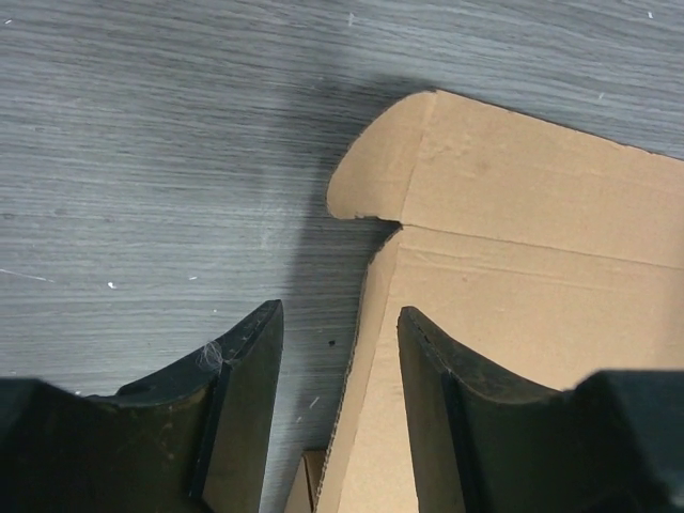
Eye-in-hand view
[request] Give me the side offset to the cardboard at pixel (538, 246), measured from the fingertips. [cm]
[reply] 10.6 centimeters to the right
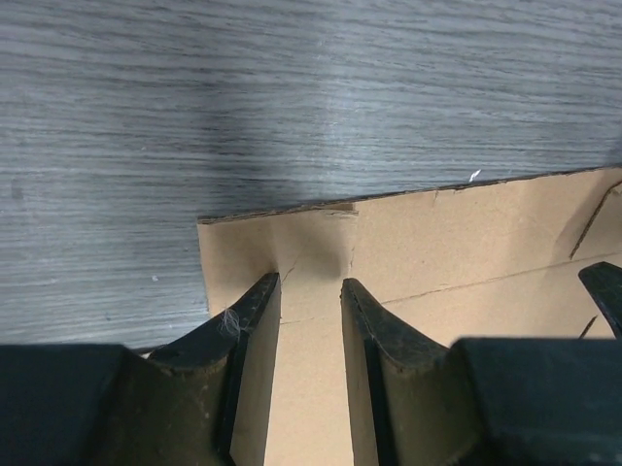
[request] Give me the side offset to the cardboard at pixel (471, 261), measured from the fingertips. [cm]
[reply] 8.1 centimeters to the right
